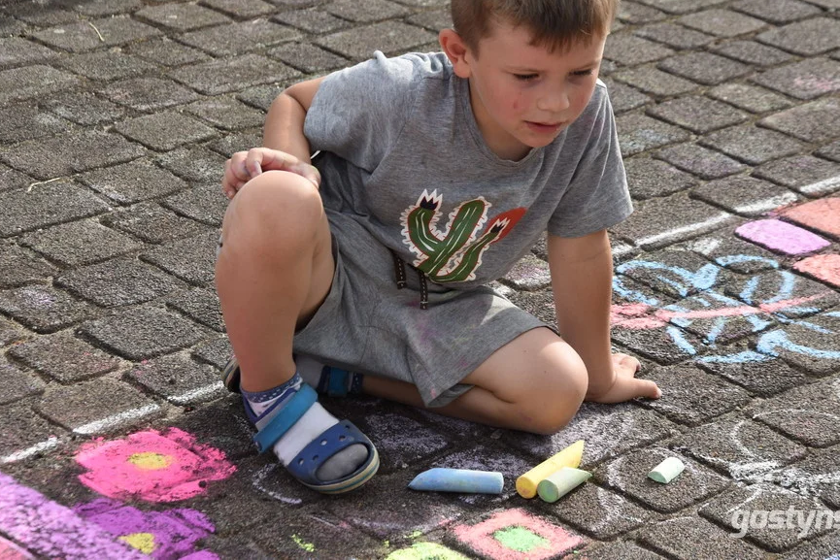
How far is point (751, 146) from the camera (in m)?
6.965
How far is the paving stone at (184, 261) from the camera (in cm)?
559.8
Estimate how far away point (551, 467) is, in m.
4.318
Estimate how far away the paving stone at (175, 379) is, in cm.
477.6
